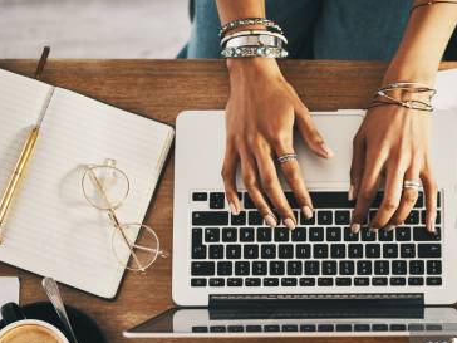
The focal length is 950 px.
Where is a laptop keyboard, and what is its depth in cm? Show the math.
Pixel: (309, 246)
Endpoints: (191, 244), (440, 251)
Apparent span = sqrt((440 - 191)**2 + (251 - 244)**2) = 249 px
Real span ~ 27.1 cm
Depth = focal length * real span / apparent span = 950 * 27.1 / 249 = 103.4 cm
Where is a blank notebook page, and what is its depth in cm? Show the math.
Pixel: (62, 201)
Endpoints: (47, 274), (114, 108)
Apparent span = sqrt((114 - 47)**2 + (274 - 108)**2) = 179 px
Real span ~ 20.0 cm
Depth = focal length * real span / apparent span = 950 * 20.0 / 179 = 106.1 cm
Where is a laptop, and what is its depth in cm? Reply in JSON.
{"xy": [308, 254], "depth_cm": 103.5}
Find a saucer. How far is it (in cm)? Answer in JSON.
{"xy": [50, 317], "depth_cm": 104.1}
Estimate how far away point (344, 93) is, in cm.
109.3
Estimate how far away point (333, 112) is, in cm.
106.9
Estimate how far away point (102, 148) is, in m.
1.07
